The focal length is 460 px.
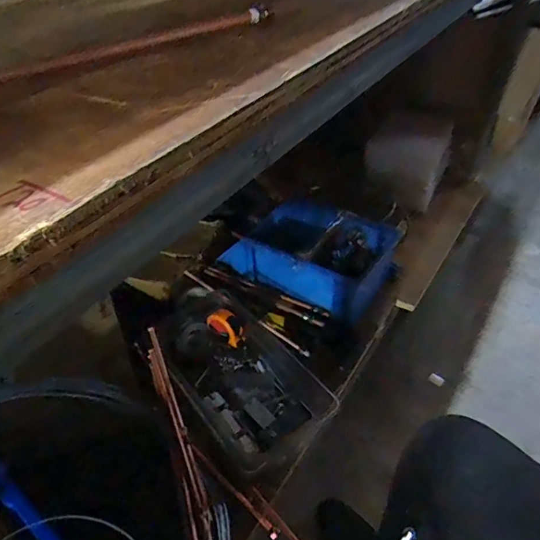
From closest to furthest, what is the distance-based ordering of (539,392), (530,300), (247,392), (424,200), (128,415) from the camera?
(128,415) → (247,392) → (539,392) → (424,200) → (530,300)

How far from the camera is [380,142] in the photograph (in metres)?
1.148

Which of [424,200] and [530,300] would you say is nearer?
[424,200]

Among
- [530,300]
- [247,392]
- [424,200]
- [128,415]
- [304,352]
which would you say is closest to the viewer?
[128,415]

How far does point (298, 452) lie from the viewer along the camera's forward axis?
0.689 meters

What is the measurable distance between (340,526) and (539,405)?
23.01 inches

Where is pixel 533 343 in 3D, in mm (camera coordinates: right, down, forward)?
(710, 199, 1249)

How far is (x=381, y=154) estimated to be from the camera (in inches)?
46.77

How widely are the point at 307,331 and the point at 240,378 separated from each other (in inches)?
7.36

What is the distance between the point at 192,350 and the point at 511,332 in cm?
90.2

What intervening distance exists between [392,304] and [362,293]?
102mm

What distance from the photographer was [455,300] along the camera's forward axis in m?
1.242

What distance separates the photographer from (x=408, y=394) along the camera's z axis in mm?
1035

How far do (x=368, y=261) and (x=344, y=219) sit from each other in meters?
0.105

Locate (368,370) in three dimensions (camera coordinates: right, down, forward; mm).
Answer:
(214, 218, 1006)

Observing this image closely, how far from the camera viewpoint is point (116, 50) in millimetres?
296

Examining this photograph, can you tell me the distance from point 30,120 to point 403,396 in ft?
3.198

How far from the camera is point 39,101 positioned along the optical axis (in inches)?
9.19

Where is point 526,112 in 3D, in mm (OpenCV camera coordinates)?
(788, -483, 1416)

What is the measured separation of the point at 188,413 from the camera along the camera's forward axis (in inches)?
27.16

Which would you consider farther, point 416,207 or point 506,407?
point 416,207

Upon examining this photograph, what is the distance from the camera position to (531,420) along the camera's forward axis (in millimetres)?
1035
